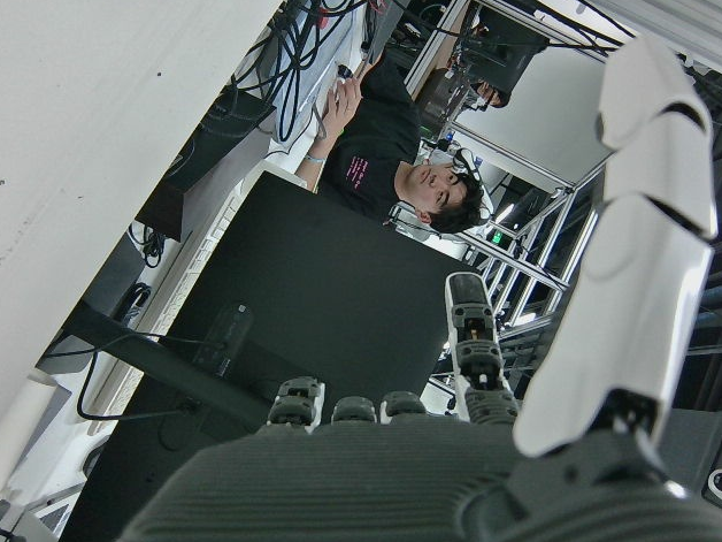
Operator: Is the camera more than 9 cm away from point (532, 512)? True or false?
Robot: false
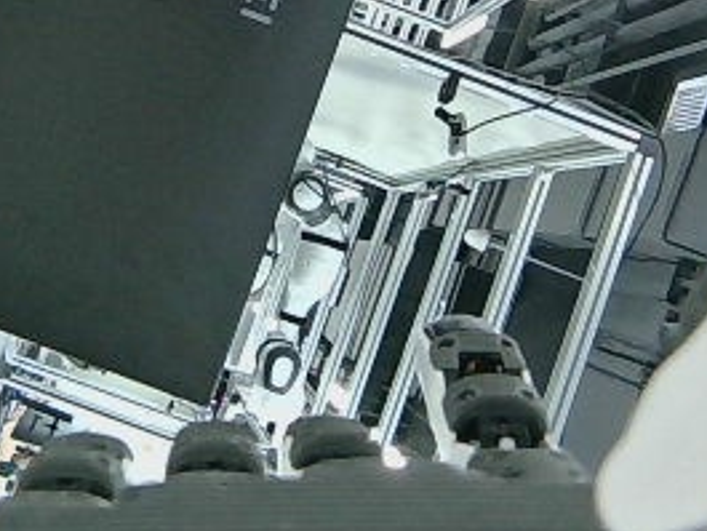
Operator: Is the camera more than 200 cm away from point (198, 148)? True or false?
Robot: false
